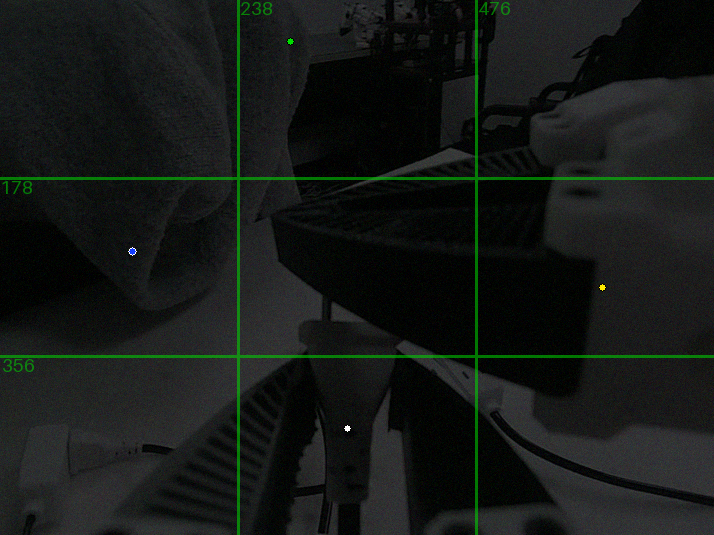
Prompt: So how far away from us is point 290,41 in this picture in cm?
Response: 42.8 cm.

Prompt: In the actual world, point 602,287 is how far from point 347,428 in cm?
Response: 7.8 cm.

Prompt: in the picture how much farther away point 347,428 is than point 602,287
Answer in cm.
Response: 6.0 cm.

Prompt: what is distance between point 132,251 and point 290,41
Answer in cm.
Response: 22.1 cm.

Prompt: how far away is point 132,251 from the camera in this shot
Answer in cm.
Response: 34.3 cm.

